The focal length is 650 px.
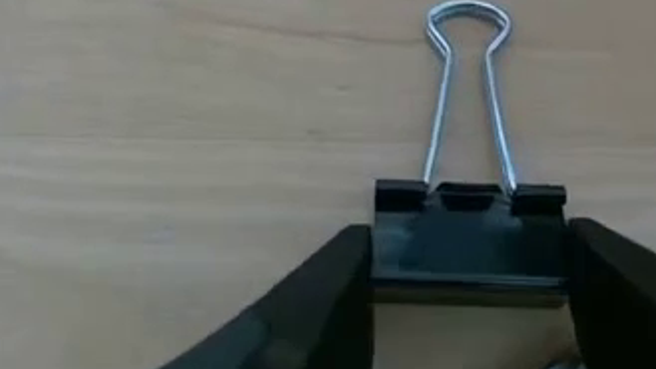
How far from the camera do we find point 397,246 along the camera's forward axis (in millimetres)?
110

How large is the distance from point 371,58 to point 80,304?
69 mm

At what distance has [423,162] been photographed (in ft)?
0.40

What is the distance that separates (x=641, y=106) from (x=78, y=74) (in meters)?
0.11

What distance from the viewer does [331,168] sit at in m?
0.12

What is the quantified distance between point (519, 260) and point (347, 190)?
1.33 inches

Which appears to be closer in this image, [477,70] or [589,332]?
[589,332]

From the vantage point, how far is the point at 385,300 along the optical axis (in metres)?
0.11

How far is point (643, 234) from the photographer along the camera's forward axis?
0.12 meters

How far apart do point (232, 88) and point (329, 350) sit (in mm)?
67

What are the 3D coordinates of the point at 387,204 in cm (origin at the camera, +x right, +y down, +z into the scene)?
(1.1, 0.3, 11.3)

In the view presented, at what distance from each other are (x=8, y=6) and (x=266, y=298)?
90 millimetres

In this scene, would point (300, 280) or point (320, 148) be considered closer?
point (300, 280)

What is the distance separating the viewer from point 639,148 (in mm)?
119

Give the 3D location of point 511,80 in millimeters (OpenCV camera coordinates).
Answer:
(36, -20, 123)

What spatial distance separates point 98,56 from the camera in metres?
0.13

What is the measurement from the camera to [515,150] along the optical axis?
0.12 m

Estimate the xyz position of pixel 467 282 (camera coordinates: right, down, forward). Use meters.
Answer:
(0.023, 0.016, 0.107)

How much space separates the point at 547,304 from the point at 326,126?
0.169ft

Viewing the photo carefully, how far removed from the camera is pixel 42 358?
0.12 meters
